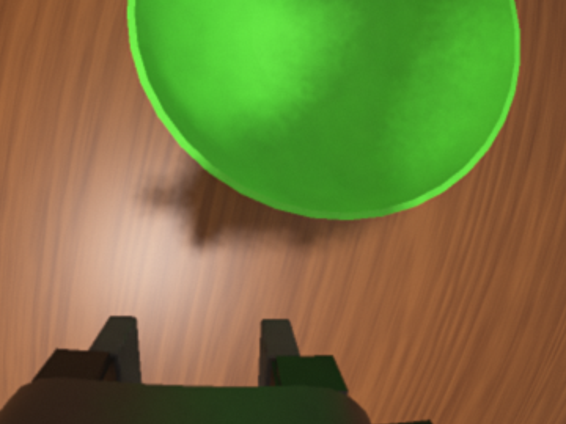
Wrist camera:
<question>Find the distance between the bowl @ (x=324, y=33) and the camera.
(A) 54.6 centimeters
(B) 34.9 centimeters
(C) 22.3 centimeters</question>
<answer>(C)</answer>
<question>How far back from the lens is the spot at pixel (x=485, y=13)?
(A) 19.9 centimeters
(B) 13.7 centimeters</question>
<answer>(A)</answer>
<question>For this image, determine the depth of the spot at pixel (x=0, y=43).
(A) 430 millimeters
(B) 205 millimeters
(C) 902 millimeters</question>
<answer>(B)</answer>
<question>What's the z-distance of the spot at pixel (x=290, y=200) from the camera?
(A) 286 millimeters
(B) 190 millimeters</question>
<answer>(B)</answer>
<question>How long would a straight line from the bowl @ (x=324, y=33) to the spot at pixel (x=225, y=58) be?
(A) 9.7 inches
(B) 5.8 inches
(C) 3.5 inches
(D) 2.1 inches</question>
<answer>(D)</answer>
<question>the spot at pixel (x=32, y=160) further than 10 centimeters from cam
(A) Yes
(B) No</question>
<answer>(A)</answer>
